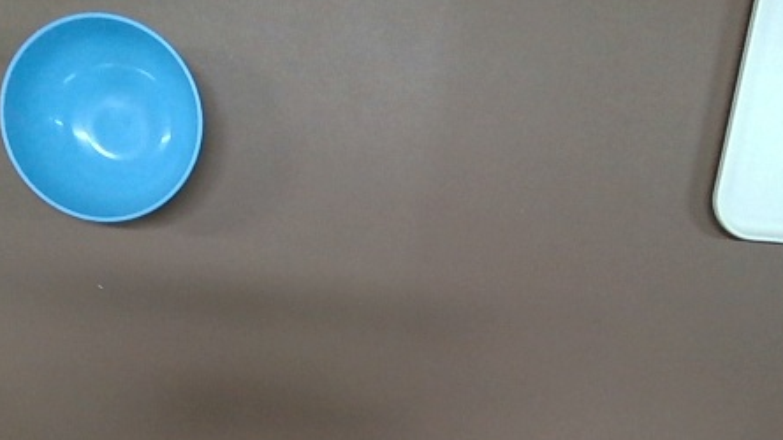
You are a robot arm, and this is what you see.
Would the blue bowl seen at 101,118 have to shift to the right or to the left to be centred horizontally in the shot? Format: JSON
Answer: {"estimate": "right"}
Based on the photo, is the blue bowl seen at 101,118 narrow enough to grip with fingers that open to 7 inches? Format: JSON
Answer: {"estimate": true}
